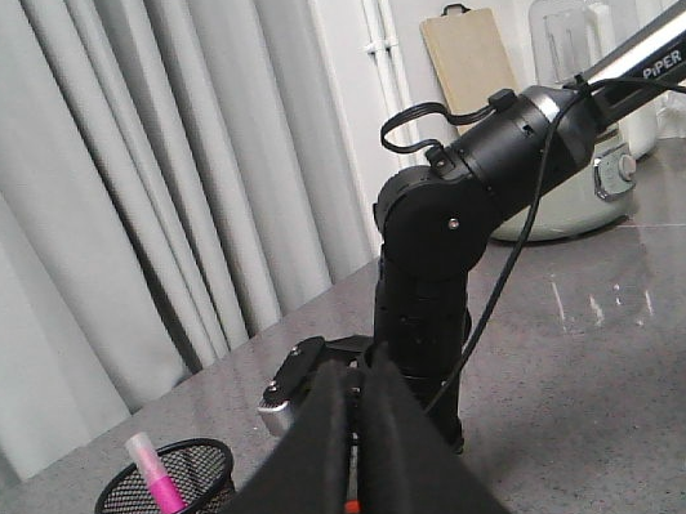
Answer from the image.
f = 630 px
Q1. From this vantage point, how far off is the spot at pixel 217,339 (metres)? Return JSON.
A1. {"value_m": 0.874}

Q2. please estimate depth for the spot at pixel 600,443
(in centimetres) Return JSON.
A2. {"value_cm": 49.9}

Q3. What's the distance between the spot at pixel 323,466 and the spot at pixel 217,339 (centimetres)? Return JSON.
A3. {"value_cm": 81.7}

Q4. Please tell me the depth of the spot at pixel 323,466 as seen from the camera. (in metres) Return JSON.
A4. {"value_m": 0.079}

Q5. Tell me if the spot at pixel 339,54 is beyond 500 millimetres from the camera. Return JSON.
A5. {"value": true}

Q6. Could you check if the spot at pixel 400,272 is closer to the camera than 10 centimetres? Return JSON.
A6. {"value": false}

